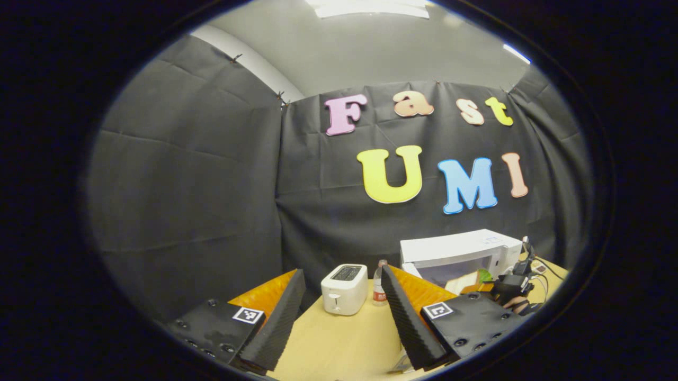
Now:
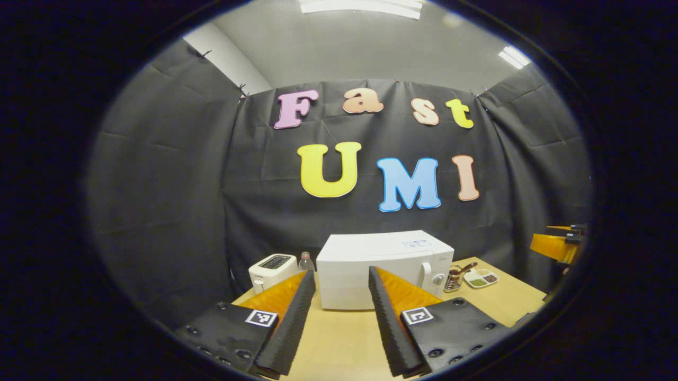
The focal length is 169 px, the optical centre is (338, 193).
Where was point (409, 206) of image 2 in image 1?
[470, 207]
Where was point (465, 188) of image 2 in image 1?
[516, 184]
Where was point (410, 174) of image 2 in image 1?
[468, 175]
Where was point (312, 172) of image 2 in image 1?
[375, 178]
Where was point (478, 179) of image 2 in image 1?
[525, 175]
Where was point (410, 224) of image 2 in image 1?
[471, 224]
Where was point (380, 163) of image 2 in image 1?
[441, 165]
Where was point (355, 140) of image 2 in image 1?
[414, 143]
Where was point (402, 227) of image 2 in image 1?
[465, 228]
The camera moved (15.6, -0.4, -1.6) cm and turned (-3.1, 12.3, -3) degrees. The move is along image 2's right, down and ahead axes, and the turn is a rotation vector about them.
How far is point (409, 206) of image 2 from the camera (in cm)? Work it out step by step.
Same point in image 1: (470, 207)
Lens distortion: too large to triangulate
Depth by eye ≈ 85.2 cm
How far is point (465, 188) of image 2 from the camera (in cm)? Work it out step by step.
Same point in image 1: (516, 184)
Lens distortion: too large to triangulate
Depth by eye ≈ 82.3 cm
